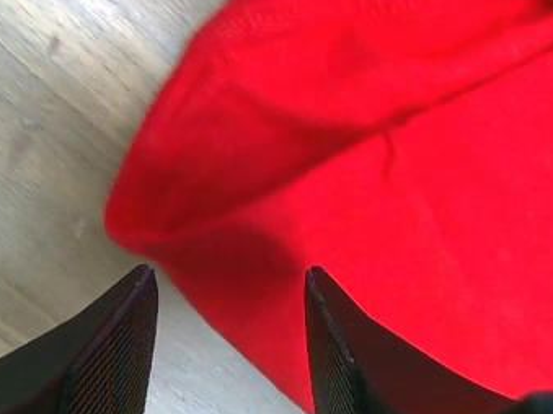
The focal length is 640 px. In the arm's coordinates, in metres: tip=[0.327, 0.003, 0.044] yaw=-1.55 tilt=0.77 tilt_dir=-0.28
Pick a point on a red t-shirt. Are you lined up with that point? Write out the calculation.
Red t-shirt: pixel (483, 98)
Going straight down, the gripper lands at: (207, 261)
Error right in the picture ~ 0.083 m
Error up in the picture ~ 0.043 m
Picture right, in the arm's axes = (cos(yaw), sin(yaw)) = (cos(-1.55), sin(-1.55)) = (0.021, -1.000)
Picture up, in the arm's axes = (-sin(yaw), cos(yaw)) = (1.000, 0.021)
Move = error right * picture right + error up * picture up = 0.083 * (0.021, -1.000) + 0.043 * (1.000, 0.021) = (0.045, -0.082) m
Goal = tip + move = (0.327, 0.003) + (0.045, -0.082) = (0.372, -0.079) m
Distance to move = sqrt(0.045**2 + (-0.082)**2) = 0.094 m
Lined up (within 0.02 m)? 0.094 >= 0.02, so no
